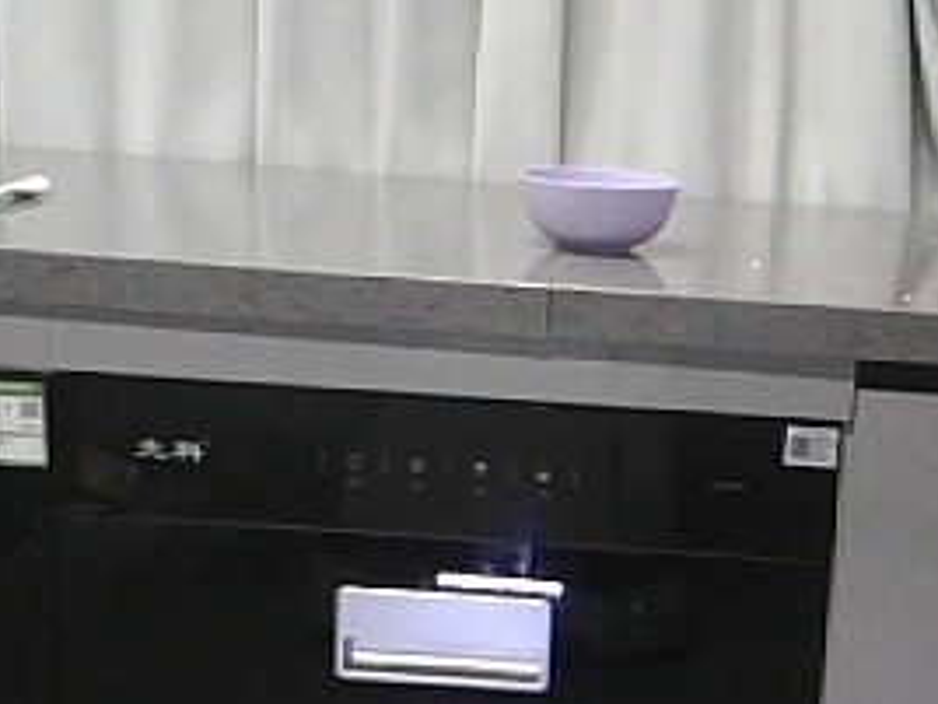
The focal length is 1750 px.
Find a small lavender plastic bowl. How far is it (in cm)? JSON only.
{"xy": [593, 211], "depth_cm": 138.1}
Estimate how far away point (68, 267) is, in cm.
126.0
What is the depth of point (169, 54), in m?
1.850
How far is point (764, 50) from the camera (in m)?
1.850
